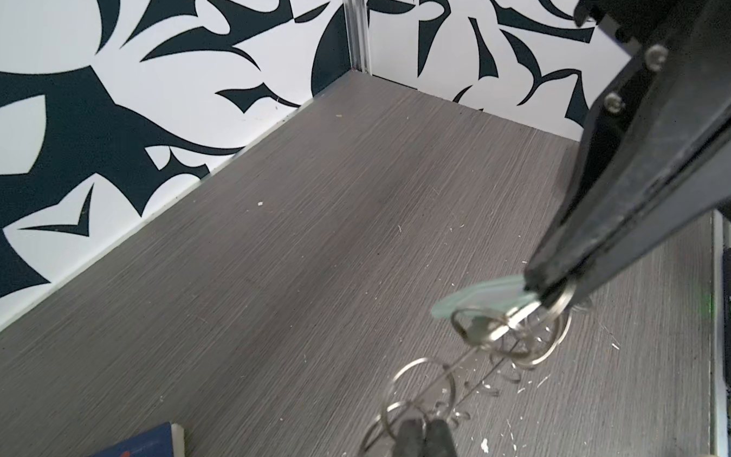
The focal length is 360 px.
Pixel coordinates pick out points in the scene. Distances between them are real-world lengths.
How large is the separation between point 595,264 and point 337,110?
0.70m

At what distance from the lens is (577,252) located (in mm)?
74

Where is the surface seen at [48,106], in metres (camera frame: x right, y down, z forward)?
(-0.348, -0.126, 0.470)

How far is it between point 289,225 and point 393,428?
0.29 meters

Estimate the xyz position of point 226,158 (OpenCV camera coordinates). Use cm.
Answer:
(-23.4, -11.3, 67.8)

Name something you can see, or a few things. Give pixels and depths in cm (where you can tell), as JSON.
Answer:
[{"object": "tabletop", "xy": [253, 262], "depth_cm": 49.8}, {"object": "keys", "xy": [478, 300]}, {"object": "keyring", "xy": [436, 383]}]

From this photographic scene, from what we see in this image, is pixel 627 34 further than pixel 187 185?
No

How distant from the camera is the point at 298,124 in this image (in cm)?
70.6

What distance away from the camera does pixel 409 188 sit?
56.5 centimetres

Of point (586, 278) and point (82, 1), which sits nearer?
point (586, 278)

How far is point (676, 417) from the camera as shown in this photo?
317mm

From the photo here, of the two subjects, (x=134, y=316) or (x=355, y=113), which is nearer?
(x=134, y=316)

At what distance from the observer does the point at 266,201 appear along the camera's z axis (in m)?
0.57

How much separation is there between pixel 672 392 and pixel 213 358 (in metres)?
0.48

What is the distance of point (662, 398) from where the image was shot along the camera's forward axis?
0.33 meters

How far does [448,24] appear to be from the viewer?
702 millimetres

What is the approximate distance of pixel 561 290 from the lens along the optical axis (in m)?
0.08

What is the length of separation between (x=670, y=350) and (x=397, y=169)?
430mm
